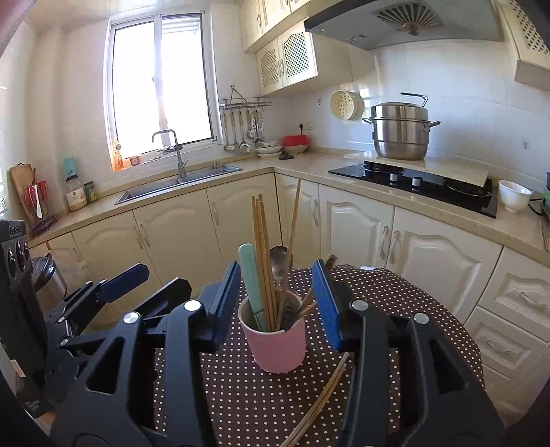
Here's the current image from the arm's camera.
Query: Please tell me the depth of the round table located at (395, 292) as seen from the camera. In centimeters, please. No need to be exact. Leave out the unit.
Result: 35
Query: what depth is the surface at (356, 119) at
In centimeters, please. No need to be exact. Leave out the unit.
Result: 127
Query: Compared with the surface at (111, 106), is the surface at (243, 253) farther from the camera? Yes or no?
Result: no
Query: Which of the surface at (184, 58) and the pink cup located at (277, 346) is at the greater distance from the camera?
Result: surface at (184, 58)
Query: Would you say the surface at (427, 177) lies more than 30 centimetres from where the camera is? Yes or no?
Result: yes
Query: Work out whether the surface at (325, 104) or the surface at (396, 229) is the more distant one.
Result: surface at (325, 104)
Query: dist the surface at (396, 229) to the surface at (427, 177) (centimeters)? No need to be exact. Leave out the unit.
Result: 30
